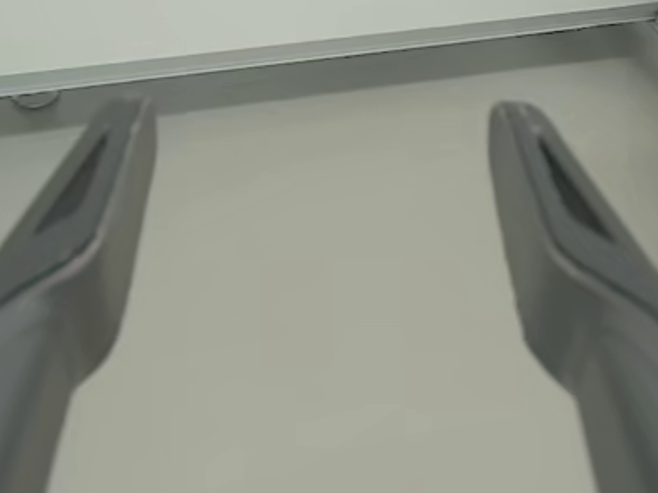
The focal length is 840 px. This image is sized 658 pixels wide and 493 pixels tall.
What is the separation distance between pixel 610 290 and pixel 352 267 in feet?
1.808

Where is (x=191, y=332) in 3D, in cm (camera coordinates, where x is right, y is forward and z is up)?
(-9.2, 58.6, -5.7)

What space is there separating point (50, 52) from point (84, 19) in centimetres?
3.8

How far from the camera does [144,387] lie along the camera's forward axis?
0.560 metres

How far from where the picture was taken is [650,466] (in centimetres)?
7.4

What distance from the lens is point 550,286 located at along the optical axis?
9.1 centimetres

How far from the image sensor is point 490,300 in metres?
0.629

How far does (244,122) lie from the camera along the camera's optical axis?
0.715 m

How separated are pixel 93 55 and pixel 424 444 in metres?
0.359

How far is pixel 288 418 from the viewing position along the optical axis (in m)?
0.558

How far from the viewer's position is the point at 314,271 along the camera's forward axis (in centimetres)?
62.9

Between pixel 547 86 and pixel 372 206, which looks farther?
pixel 547 86

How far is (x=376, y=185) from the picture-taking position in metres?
0.686

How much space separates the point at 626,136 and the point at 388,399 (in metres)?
0.350

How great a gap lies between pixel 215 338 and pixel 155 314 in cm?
4.5

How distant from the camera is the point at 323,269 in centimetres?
63.0

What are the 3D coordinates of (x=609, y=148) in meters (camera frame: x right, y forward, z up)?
(0.248, 0.743, 0.087)

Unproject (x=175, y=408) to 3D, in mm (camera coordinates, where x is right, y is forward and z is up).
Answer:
(-96, 554, -100)

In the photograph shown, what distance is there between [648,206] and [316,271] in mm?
286
